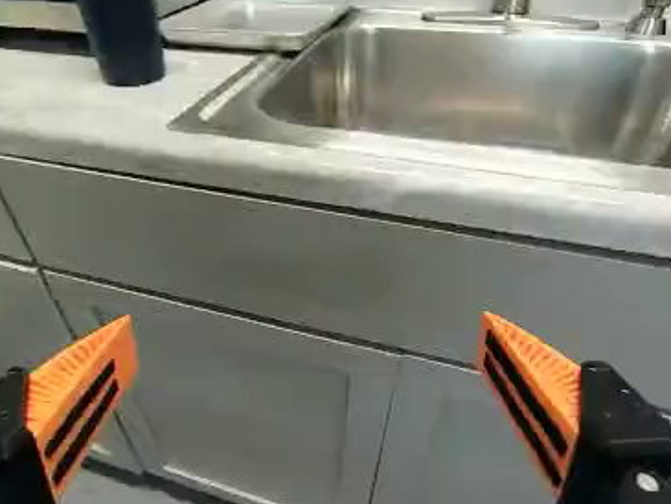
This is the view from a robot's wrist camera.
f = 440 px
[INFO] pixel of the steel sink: column 565, row 111
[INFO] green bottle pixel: can't see any green bottle
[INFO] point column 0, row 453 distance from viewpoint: 4.1 in
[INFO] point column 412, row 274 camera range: 15.3 in
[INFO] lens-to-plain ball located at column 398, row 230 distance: no plain ball in this image
